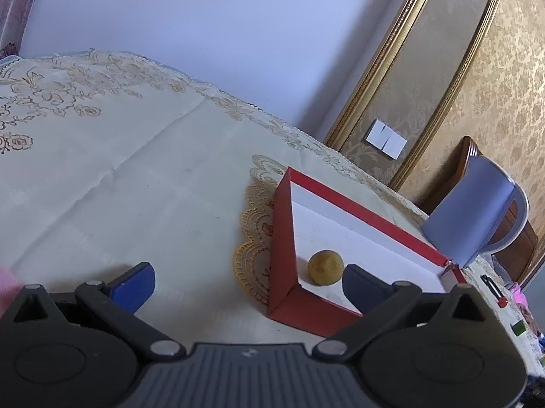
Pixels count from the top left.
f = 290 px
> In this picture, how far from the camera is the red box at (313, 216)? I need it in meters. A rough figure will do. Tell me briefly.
The red box at (313, 216) sits 0.32 meters from the camera.
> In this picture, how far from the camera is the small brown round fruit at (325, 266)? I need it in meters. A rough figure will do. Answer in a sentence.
The small brown round fruit at (325, 266) sits 0.21 meters from the camera.
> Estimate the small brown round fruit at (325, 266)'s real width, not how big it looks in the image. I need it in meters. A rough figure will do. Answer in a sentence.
The real width of the small brown round fruit at (325, 266) is roughly 0.03 meters.
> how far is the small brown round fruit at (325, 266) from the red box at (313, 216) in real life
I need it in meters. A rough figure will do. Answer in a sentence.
The distance from the red box at (313, 216) to the small brown round fruit at (325, 266) is 0.11 meters.
